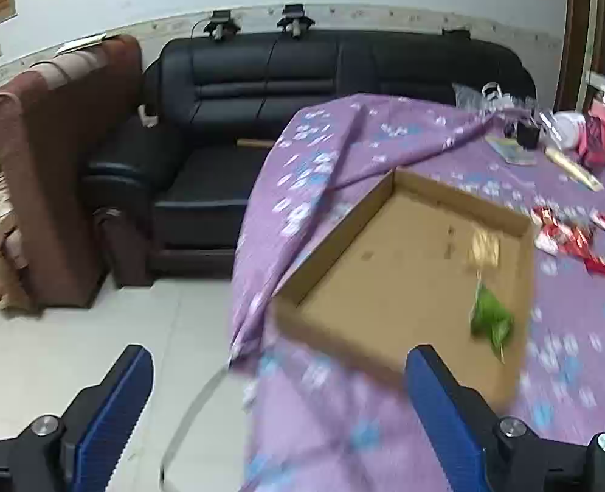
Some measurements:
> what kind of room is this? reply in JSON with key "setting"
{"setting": "living room"}
> How much is the distance from the pale yellowish packet at (x=483, y=246) to the green snack packet at (x=492, y=323) in cm? Format: JSON
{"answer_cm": 12.7}
> what is distance of the green snack packet at (x=492, y=323) to the camera
I need it in cm. Format: JSON
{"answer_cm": 30.9}
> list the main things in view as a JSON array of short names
["sofa", "floral tablecloth", "open cardboard box", "green item", "small tan packet", "red wrapped items", "gripper fingers"]
> What depth does the camera see the point at (x=134, y=487) at in cm? Format: JSON
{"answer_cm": 81.4}
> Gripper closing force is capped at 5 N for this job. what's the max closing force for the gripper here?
The closing force is capped at 5 N.
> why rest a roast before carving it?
Resting lets the juices settle back into the meat, so less runs out when you cut it.
> I'd like the distance from the camera to the black leather sofa at (x=282, y=106). I need it in cm. Format: JSON
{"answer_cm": 150.0}
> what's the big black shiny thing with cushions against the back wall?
It's a leather-look sofa.
